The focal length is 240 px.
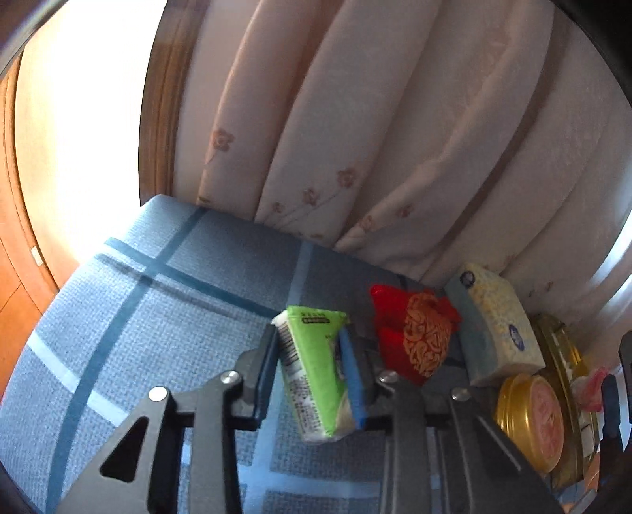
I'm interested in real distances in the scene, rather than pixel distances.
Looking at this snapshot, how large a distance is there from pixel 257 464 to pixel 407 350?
11.6cm

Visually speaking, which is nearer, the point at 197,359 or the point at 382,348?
the point at 197,359

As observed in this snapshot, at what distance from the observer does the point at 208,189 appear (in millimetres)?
209

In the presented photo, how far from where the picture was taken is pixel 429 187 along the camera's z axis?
178 mm

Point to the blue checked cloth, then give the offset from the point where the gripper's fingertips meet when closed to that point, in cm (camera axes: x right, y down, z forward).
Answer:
[166,316], offset (-9.5, -0.4, 0.8)

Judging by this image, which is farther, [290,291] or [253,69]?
[290,291]

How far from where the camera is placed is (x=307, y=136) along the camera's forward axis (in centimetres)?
16.4

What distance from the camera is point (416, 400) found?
0.234 feet

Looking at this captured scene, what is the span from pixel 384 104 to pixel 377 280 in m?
0.164

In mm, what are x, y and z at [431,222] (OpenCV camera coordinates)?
(120, -48, 214)

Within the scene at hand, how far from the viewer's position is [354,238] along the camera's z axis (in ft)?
0.774

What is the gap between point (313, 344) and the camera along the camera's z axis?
10.7 cm

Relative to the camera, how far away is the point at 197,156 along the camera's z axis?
0.222 metres

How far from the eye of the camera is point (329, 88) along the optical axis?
0.133 m

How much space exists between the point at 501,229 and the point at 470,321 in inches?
4.31

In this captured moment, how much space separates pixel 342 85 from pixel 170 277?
7.34 inches

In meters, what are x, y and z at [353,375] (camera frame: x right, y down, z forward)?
(0.017, 0.041, 0.088)

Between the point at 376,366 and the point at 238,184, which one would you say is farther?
the point at 238,184
